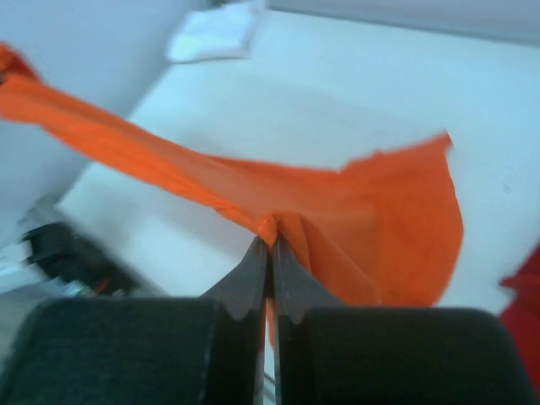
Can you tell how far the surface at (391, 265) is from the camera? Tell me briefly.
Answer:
The surface at (391, 265) appears at a camera distance of 0.494 m.
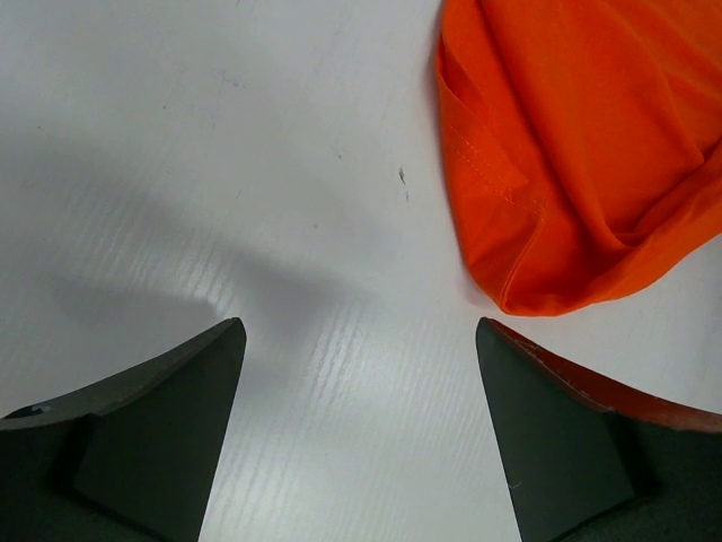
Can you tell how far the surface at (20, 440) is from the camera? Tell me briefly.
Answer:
The surface at (20, 440) appears at a camera distance of 0.054 m.
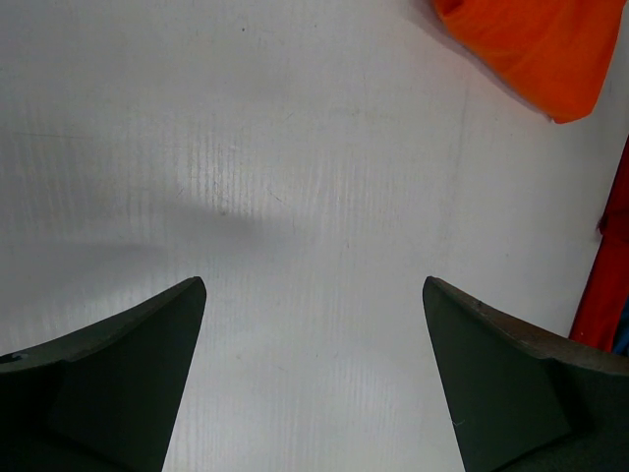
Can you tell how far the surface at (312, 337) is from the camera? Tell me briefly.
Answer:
The surface at (312, 337) appears at a camera distance of 0.233 m.
